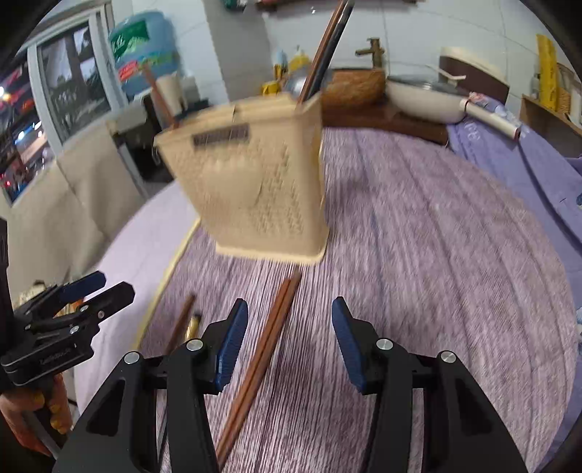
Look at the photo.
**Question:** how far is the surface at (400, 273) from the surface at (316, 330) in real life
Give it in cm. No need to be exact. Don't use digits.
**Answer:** Ten centimetres

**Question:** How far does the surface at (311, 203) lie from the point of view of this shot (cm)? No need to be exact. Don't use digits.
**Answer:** Eighteen centimetres

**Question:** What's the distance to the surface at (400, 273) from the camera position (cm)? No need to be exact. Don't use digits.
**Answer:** Twenty centimetres

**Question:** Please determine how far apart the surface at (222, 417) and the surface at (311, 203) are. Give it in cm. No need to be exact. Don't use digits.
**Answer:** Nineteen centimetres

